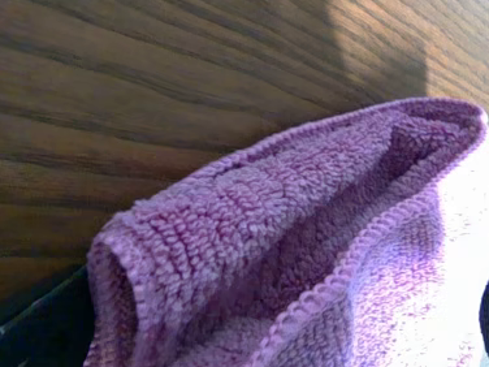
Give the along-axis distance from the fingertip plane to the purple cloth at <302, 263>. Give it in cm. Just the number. 1.1
